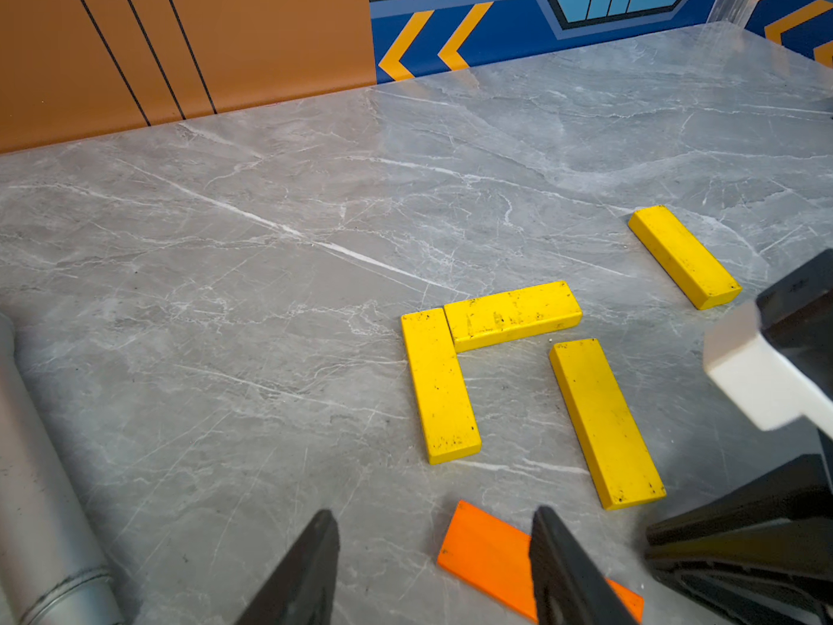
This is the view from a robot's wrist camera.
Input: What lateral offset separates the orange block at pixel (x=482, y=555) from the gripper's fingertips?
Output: 2.1 cm to the right
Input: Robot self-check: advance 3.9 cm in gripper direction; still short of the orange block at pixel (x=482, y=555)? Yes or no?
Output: yes
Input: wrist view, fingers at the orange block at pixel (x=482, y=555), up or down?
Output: down
